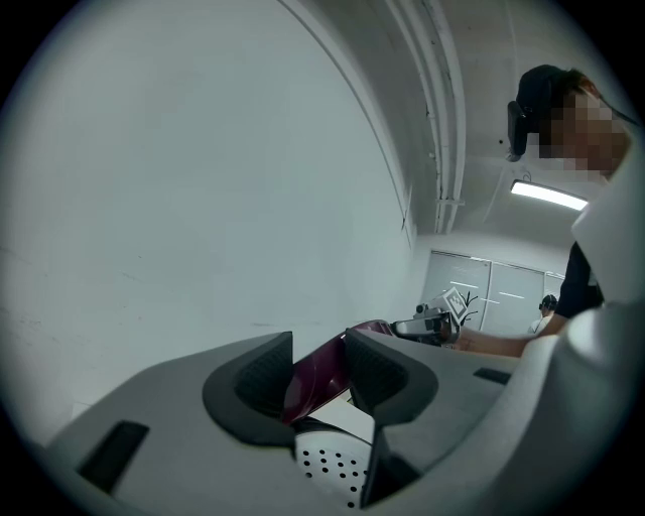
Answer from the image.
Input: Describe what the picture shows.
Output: A fisheye view from a gripper shows its dark jaws around a shiny maroon object beside a plain pale wall, with a person wearing dark headgear at the right and another person in the background.
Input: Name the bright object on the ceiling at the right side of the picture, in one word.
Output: Light
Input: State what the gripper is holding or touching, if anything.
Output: The gripper has a shiny maroon object between its dark jaws.
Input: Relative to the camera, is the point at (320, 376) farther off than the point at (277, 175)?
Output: nope
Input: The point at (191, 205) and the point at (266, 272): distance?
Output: 24.6 centimetres
